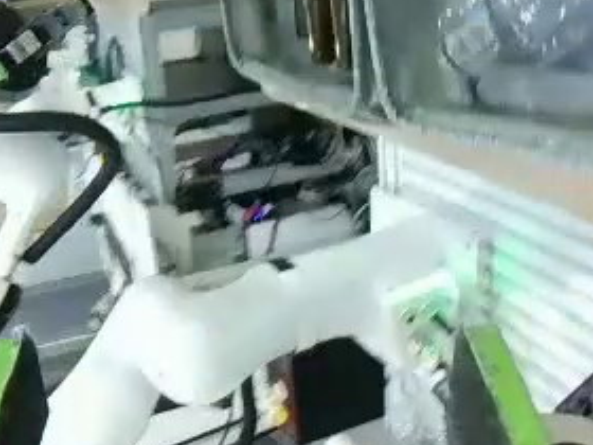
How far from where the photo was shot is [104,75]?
8.334 feet

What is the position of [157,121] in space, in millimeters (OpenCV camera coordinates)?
(-419, -303, 2277)

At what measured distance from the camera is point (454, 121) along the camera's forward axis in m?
0.496

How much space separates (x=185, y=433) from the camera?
11.692ft

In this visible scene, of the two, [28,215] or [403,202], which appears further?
[403,202]

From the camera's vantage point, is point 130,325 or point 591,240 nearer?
point 591,240

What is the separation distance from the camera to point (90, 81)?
101.38 inches

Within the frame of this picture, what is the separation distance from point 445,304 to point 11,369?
829 millimetres

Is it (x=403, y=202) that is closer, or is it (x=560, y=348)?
(x=560, y=348)

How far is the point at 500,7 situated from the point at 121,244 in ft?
8.020

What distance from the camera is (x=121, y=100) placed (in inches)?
86.34

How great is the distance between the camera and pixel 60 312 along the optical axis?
4893 millimetres

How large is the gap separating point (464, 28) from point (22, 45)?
0.413m

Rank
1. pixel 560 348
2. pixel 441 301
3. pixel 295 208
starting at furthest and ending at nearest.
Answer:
1. pixel 295 208
2. pixel 441 301
3. pixel 560 348

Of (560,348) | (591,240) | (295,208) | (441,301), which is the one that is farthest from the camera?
(295,208)

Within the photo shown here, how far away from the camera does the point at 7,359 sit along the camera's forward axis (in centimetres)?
12.8

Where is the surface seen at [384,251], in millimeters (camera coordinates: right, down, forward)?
(105, 35, 913)

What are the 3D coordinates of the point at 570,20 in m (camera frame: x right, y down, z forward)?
(0.178, -0.126, 0.458)

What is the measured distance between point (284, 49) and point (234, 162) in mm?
1673

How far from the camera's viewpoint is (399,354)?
94.3 cm

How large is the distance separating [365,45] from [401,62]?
0.237ft

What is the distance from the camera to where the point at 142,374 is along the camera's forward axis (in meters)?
0.808

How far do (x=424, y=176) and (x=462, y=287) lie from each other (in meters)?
0.149
